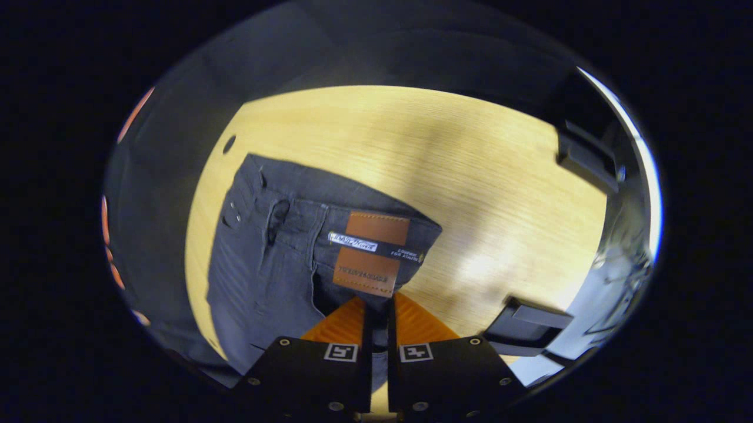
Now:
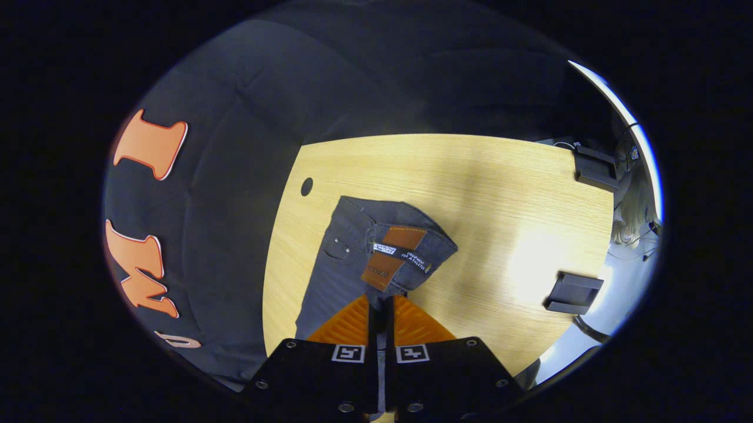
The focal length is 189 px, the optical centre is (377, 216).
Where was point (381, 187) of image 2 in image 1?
[288, 143]
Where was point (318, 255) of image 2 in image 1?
[218, 222]
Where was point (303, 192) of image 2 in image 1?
[225, 151]
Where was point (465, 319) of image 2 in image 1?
hidden
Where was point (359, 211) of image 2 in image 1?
[257, 171]
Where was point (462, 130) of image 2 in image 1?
hidden
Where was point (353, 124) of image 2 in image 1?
[304, 86]
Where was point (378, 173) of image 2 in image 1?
[291, 128]
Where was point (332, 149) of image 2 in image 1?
[264, 105]
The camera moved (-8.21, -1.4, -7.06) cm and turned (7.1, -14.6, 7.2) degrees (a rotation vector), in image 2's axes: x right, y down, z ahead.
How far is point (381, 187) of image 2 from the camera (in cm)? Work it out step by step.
Same point in image 1: (288, 143)
Lens distortion: too large to triangulate
Depth by eye ≈ 33.8 cm
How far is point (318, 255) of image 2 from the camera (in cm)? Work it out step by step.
Same point in image 1: (218, 222)
Lens distortion: too large to triangulate
Depth by eye ≈ 37.4 cm
